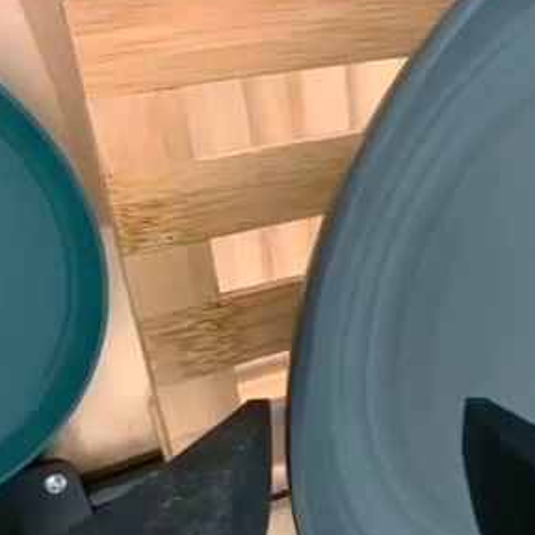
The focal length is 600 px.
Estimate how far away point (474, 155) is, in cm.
10.7
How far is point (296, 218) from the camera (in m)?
0.118
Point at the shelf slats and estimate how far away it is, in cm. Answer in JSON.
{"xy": [229, 184], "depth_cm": 11.1}
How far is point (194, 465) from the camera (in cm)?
7.7
